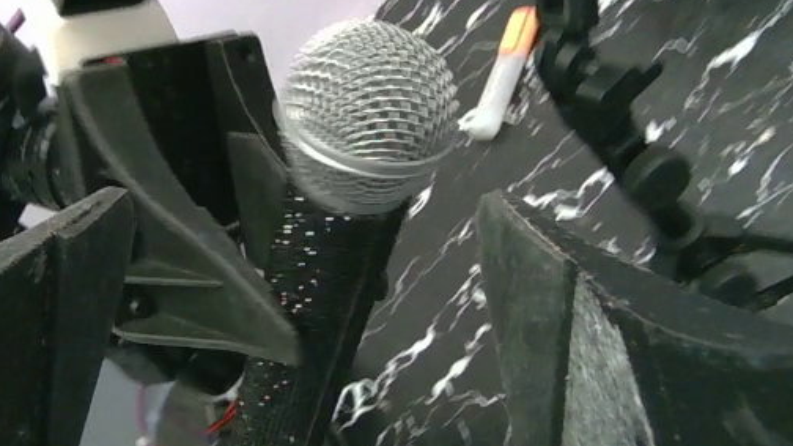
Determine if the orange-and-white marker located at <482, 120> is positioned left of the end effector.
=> no
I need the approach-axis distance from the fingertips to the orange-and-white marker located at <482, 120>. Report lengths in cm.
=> Close to 24.7 cm.
